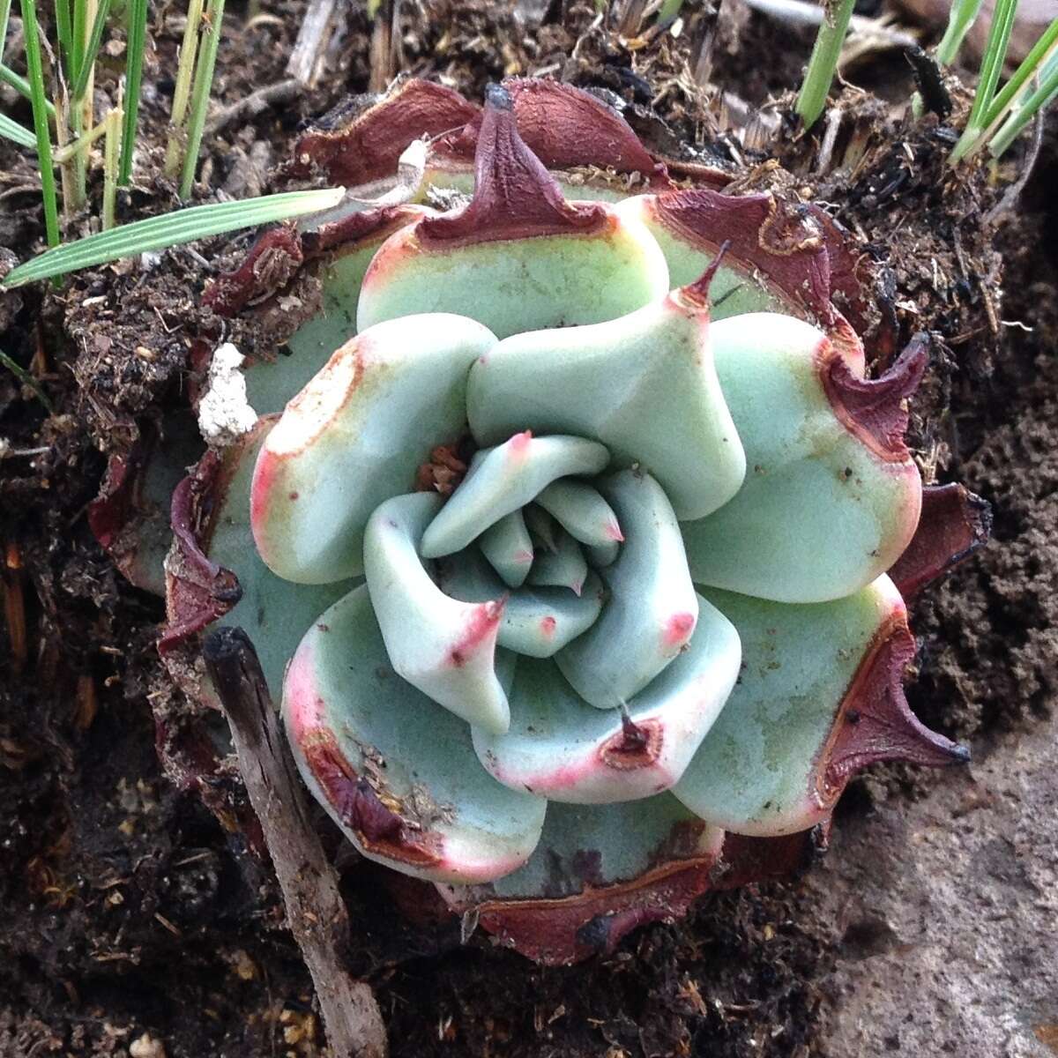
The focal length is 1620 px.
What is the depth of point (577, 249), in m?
0.187
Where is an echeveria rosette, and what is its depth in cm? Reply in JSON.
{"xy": [572, 525], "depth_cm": 18.7}
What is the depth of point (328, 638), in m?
0.186
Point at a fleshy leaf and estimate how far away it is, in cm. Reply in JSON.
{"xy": [513, 250], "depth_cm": 18.7}
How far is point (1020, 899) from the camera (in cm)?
22.5
